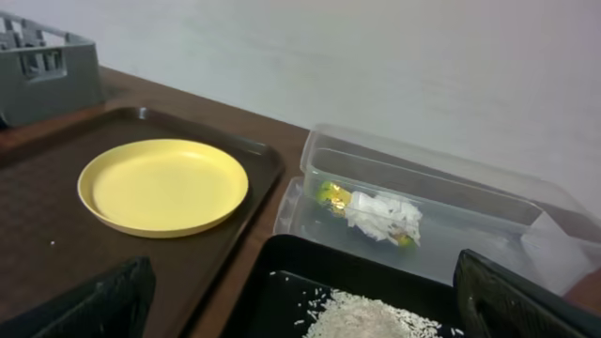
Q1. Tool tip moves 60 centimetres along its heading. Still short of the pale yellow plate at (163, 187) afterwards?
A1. no

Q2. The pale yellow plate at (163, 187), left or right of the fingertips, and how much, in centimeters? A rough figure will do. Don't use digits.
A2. seventeen centimetres left

